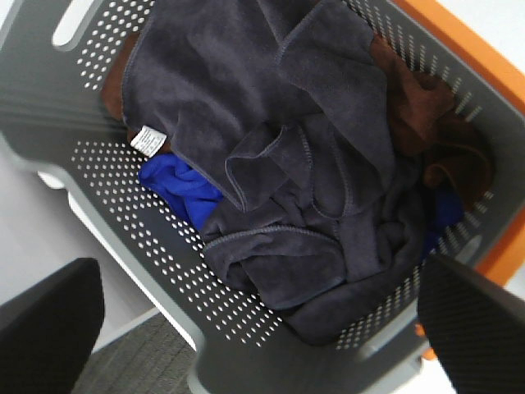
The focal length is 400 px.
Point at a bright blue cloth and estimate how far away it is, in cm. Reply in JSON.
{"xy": [192, 197], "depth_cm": 41.5}
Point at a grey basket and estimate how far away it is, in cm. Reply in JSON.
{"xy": [59, 131], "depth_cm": 38.7}
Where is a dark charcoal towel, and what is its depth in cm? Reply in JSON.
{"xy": [265, 90], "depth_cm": 39.8}
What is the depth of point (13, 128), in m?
0.348
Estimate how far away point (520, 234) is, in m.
0.198
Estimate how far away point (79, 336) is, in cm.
10.6
